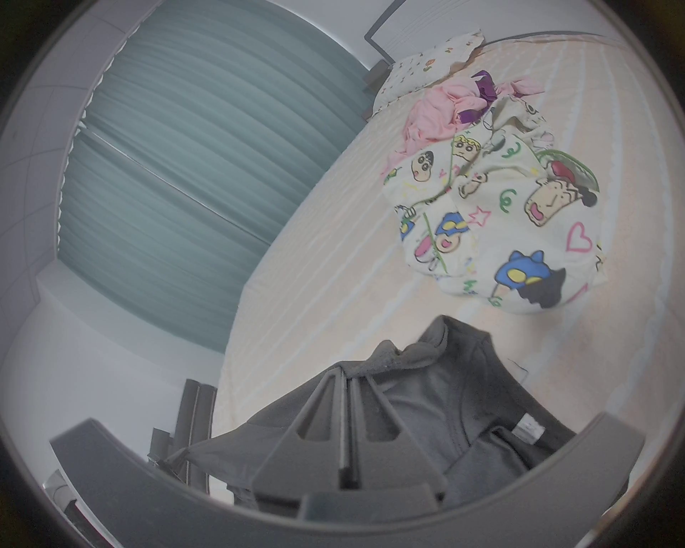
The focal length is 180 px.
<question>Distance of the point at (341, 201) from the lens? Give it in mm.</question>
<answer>Its depth is about 548 mm.</answer>
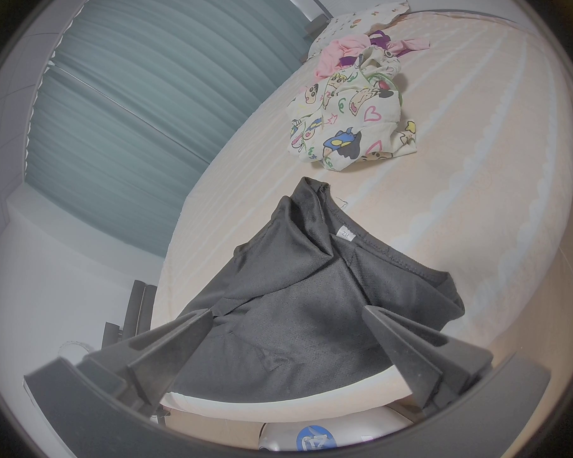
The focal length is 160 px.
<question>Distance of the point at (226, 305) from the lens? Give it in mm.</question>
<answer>Its depth is about 220 mm.</answer>
